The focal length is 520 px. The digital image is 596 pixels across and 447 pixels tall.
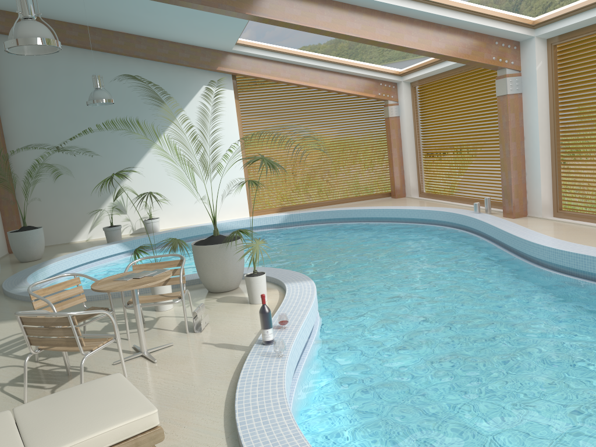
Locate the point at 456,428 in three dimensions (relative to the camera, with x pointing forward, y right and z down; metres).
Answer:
(3.47, 1.07, 1.38)

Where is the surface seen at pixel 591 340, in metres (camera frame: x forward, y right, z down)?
(4.58, 2.60, 1.04)

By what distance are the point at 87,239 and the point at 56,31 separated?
4.83m

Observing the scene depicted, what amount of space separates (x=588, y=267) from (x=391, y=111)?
332 inches

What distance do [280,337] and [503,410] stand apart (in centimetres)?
188

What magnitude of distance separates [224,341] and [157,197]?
28.6ft

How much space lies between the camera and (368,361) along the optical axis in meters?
4.67

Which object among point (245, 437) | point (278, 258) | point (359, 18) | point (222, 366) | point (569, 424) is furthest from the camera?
point (278, 258)

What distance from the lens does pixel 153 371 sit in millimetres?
4337

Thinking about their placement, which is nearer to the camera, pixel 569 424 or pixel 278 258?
pixel 569 424

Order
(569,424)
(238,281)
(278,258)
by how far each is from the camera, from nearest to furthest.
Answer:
1. (569,424)
2. (238,281)
3. (278,258)

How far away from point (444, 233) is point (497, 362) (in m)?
5.79

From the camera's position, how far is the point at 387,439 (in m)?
3.43

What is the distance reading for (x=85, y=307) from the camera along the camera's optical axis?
5.18 meters

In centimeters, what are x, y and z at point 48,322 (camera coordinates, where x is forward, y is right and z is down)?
(387, -187, 74)

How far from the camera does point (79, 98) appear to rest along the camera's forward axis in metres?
12.2

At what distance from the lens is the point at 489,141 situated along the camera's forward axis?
431 inches

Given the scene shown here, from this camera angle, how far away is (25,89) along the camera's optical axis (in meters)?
11.9

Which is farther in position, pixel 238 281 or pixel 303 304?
pixel 238 281

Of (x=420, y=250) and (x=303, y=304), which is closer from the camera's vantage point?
(x=303, y=304)

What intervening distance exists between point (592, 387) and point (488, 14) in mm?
6331

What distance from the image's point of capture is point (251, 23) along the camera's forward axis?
2088cm

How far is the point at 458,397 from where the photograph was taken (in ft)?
12.7
